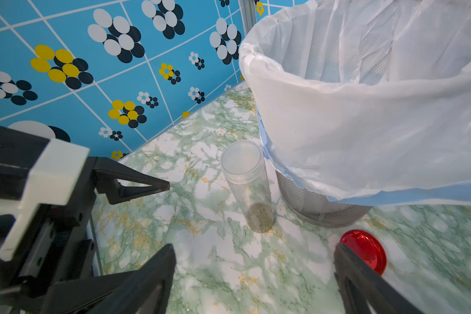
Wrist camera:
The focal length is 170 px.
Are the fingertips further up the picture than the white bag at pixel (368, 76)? No.
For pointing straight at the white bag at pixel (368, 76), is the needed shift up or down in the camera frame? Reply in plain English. Aiming the end effector at the white bag requires, in the camera image, a move up.
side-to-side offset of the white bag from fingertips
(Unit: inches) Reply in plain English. The left/right displacement of the white bag relative to the tool tip is 7.5 inches right.
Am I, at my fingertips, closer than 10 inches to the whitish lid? Yes
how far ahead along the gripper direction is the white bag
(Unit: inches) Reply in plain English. The axial distance from the jaws to the white bag is 9.7 inches.
